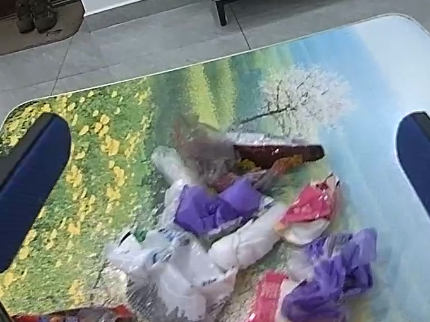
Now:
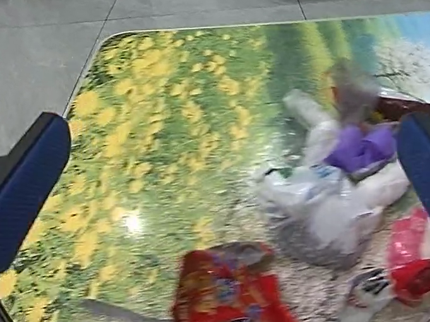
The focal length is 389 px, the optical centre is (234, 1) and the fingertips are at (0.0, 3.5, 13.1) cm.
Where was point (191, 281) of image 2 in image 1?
out of view
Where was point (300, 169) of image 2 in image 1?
[152, 233]
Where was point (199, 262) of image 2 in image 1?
out of view
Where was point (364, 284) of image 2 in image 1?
out of view
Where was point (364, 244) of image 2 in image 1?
[222, 308]
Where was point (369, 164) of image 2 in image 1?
[221, 224]
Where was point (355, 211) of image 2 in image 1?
[197, 277]
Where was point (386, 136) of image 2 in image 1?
[243, 191]
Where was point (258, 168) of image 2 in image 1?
[124, 231]
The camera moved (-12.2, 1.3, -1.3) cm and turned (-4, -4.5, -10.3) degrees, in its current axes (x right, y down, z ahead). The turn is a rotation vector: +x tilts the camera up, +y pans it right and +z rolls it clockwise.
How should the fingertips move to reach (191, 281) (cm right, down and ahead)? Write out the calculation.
Same point in image 1: out of view, so can't triangulate
Depth ≈ 18.3 cm
Right of the camera ≈ -2.6 cm
Down from the camera ≈ 16.4 cm
From the fingertips = (right, down, depth) - fingertips = (-2.6, 16.4, 18.3) - (0.0, 3.5, 13.1) = (-2.6, 12.9, 5.2) cm
Would the fingertips close on that exact spot? no
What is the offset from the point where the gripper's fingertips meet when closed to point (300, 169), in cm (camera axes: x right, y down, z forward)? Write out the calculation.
Same point in image 1: (152, 233)
Lens distortion: too large to triangulate
Depth ≈ 28.0 cm
Right of the camera ≈ 5.1 cm
Down from the camera ≈ 13.1 cm
From the fingertips = (right, down, depth) - fingertips = (5.1, 13.1, 28.0) - (0.0, 3.5, 13.1) = (5.1, 9.6, 14.9) cm
Would the fingertips close on that exact spot? no
